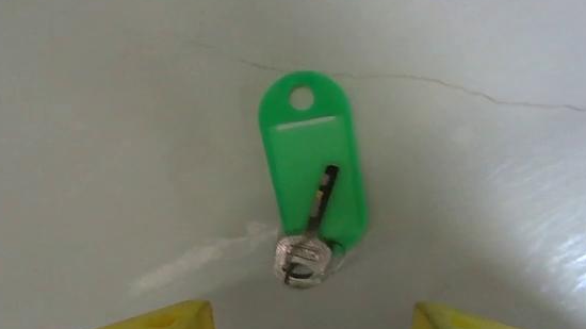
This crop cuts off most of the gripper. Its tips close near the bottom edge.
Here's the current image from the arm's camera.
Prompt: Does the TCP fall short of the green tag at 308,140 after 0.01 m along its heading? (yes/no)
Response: Yes.

